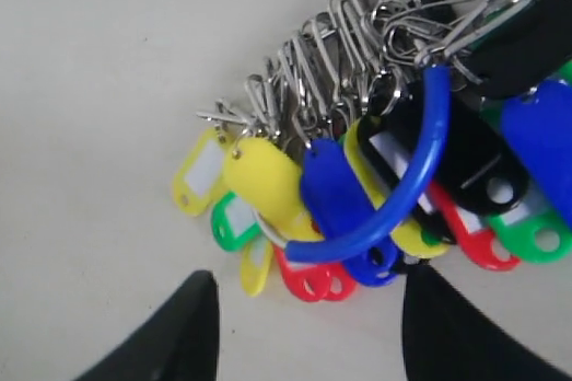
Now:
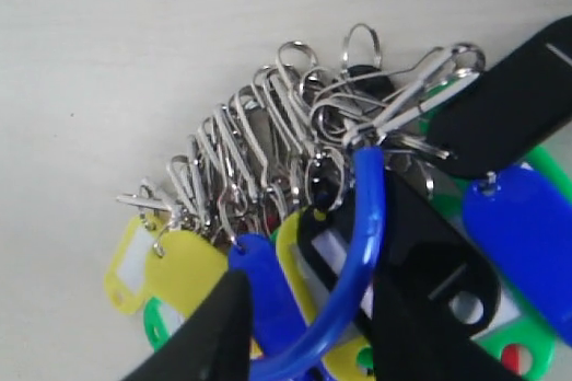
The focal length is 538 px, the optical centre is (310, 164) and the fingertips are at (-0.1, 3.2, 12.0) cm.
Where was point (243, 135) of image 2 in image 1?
[315, 56]
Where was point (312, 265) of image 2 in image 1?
[371, 161]
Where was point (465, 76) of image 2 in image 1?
[517, 1]
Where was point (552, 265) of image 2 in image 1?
out of view
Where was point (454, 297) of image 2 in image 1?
[488, 182]
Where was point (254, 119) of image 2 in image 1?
[327, 45]
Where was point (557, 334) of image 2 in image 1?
[567, 225]
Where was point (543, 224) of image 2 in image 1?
[569, 132]
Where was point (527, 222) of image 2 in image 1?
[557, 130]
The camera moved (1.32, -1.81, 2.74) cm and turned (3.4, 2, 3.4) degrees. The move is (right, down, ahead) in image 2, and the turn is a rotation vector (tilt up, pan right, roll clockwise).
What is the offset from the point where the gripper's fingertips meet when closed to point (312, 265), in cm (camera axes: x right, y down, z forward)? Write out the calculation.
Same point in image 1: (371, 161)
Lens distortion: small
With the camera's turn undone = (371, 161) rotated by (-3.4, -2, -3.4) degrees = (353, 190)
Parallax in y = 190 − 265 = -75 px
Pixels from centre = 190 − 164 = 26 px
Depth = (focal length × move down − pixels from centre × move ahead) / parallax = (538 × (-1.81) − 26 × 2.74) / (-75) = (-973.78 − 71.24) / (-75) = -1045.02 / (-75) = 13.9 cm
Right of the camera = (x − centre x) × depth / focal length = (312 − 310) × 13.9 / 538 = 0.1 cm
Down from the camera = (y − centre y) × depth / focal length = (265 − 164) × 13.9 / 538 = 2.6 cm
Offset = (right, down, depth) − fingertips = (0.1, 2.6, 13.9) − (-0.1, 3.2, 12.0) = (0.2, -0.6, 1.9) cm
Between the fingers? no
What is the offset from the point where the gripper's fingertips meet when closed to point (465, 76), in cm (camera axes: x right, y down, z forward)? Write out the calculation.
Same point in image 1: (517, 1)
Lens distortion: small
With the camera's turn undone = (517, 1) rotated by (-3.4, -2, -3.4) degrees = (484, 26)
Parallax in y = 26 − 76 = -50 px
Pixels from centre = 26 − 164 = -138 px
Depth = (focal length × move down − pixels from centre × move ahead) / parallax = (538 × (-1.81) − (-138) × 2.74) / (-50) = (-973.78 − (-378.12)) / (-50) = -595.66 / (-50) = 11.9 cm
Right of the camera = (x − centre x) × depth / focal length = (465 − 310) × 11.9 / 538 = 3.4 cm
Down from the camera = (y − centre y) × depth / focal length = (76 − 164) × 11.9 / 538 = -1.9 cm
Offset = (right, down, depth) − fingertips = (3.4, -1.9, 11.9) − (-0.1, 3.2, 12.0) = (3.5, -5.1, -0.1) cm
Between the fingers? no
